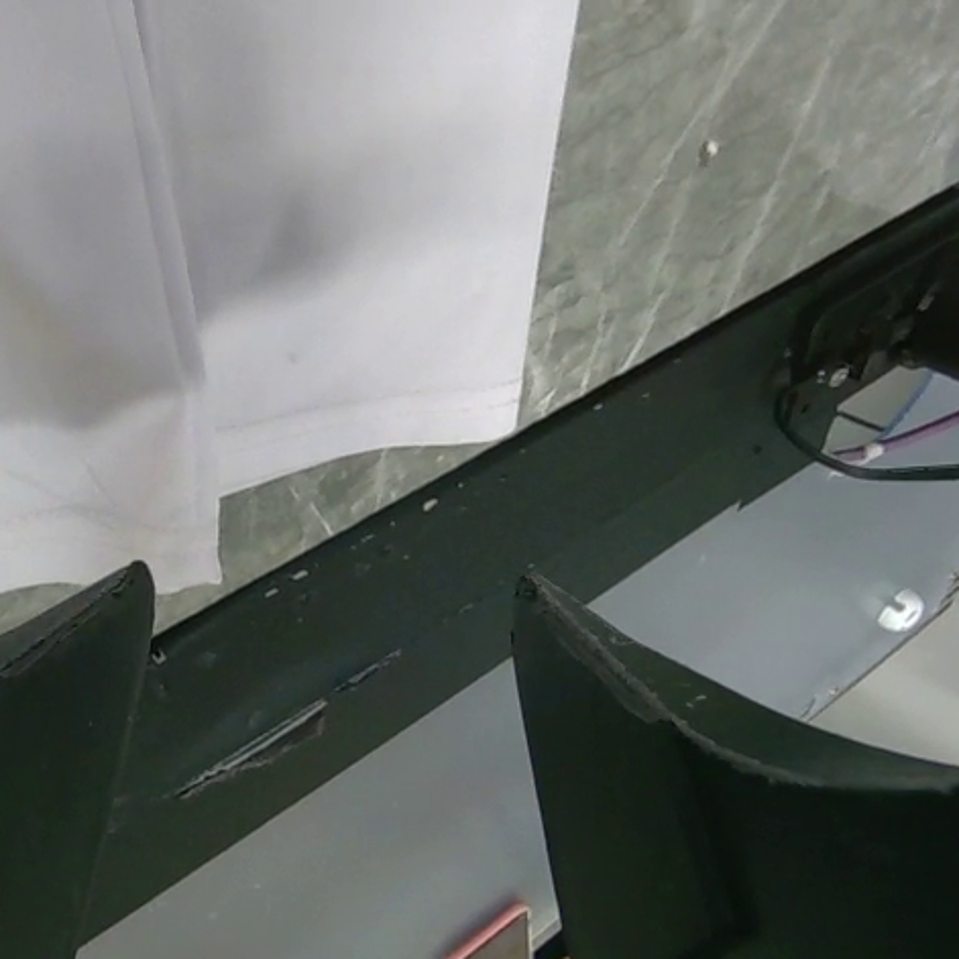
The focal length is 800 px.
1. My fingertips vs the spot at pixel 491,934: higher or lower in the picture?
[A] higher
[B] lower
A
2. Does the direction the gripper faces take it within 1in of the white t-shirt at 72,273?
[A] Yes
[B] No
B
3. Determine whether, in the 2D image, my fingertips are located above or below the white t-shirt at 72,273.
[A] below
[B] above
A
